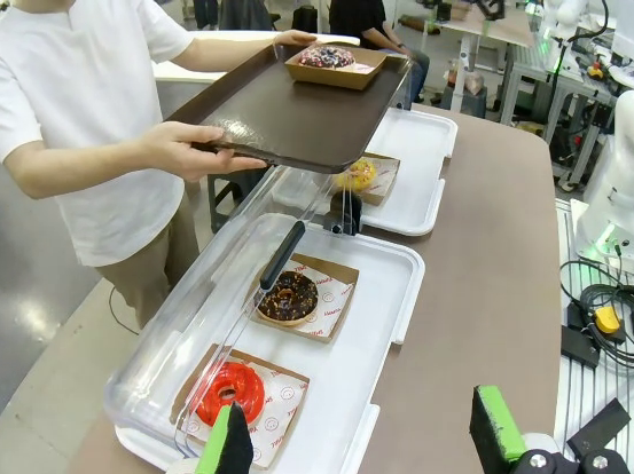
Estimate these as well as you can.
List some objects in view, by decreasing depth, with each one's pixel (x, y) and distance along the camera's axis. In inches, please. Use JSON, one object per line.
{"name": "white plastic tray", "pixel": [421, 142], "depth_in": 35.8}
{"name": "yellow donut", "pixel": [361, 175], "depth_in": 31.1}
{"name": "cardboard food tray", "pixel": [367, 196], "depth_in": 30.0}
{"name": "cardboard food tray", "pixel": [339, 273], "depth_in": 25.0}
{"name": "chocolate donut", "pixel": [321, 56], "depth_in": 24.9}
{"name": "cardboard food tray", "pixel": [346, 77], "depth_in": 23.9}
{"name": "chocolate donut", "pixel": [294, 297], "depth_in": 23.6}
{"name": "red frosted donut", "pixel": [236, 381], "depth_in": 19.9}
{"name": "clear plastic lid", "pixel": [185, 382], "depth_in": 19.7}

